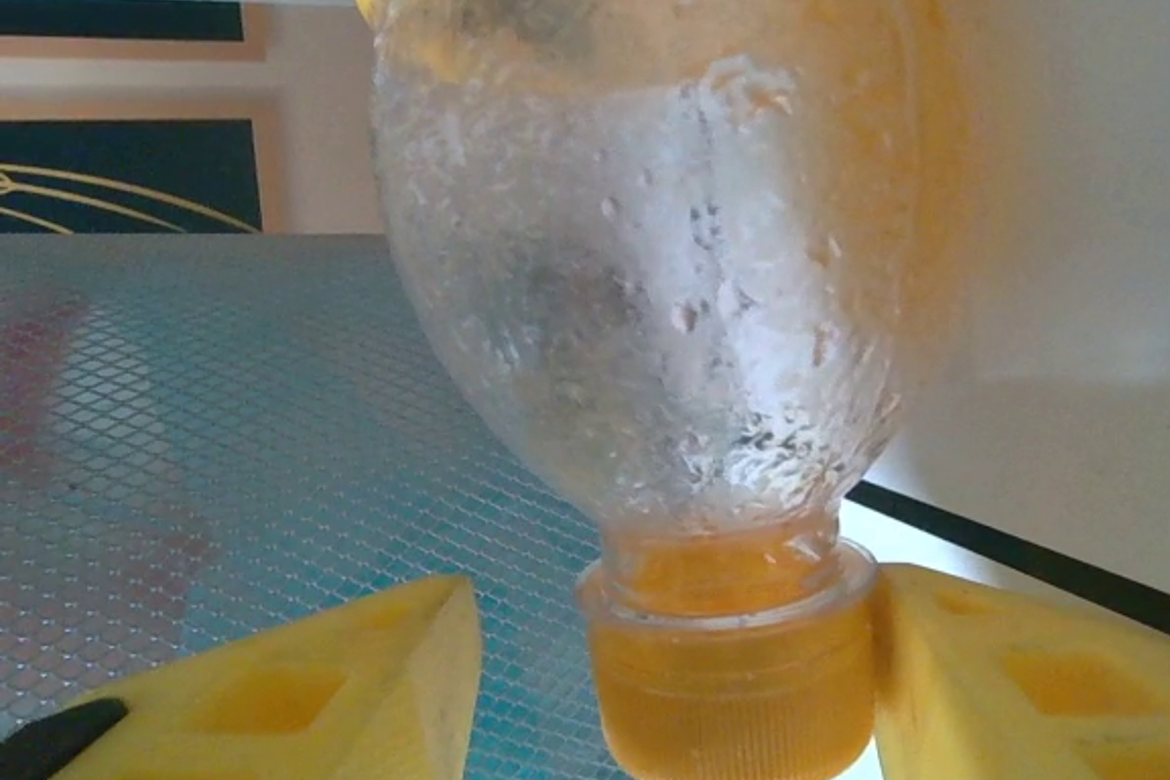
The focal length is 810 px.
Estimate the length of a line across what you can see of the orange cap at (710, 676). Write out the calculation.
True size: about 2.9 cm
Edge pixels: (595, 687), (872, 663)
Size in the image = sqrt((872 - 595)^2 + (687 - 663)^2) = 278 px
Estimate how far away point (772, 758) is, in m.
0.077
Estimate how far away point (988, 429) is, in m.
0.093
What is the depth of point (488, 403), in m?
0.079
